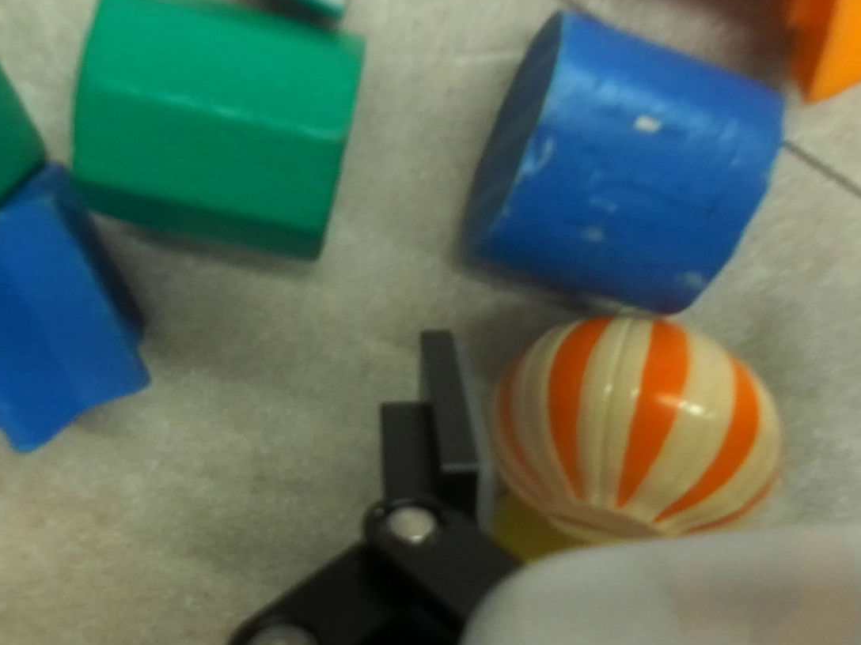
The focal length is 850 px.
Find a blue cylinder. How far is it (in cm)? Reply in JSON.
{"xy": [627, 161], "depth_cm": 13.4}
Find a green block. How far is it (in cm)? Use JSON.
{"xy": [218, 122], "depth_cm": 12.5}
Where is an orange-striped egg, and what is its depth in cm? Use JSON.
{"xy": [636, 424], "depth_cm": 14.4}
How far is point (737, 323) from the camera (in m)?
0.183
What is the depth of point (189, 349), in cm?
18.7
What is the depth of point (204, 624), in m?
0.232
